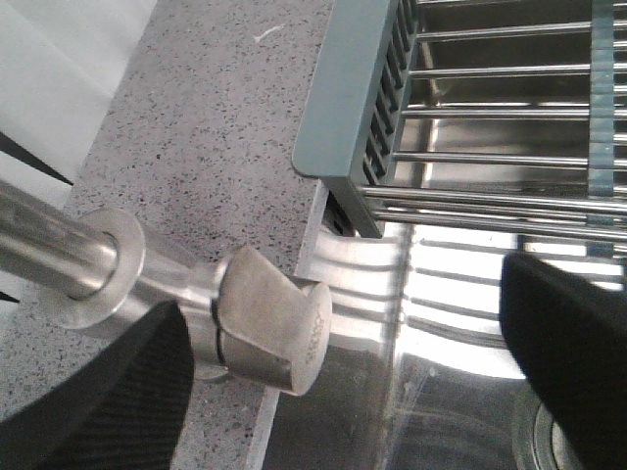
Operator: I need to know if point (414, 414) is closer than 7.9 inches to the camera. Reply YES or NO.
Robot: NO
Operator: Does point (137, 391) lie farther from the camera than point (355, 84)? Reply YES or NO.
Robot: NO
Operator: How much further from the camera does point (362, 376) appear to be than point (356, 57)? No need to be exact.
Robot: Approximately 3 inches
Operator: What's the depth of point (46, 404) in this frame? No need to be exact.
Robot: Approximately 3 inches
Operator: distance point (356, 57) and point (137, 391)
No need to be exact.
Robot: Approximately 10 inches
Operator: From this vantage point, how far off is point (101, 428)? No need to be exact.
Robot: Approximately 3 inches
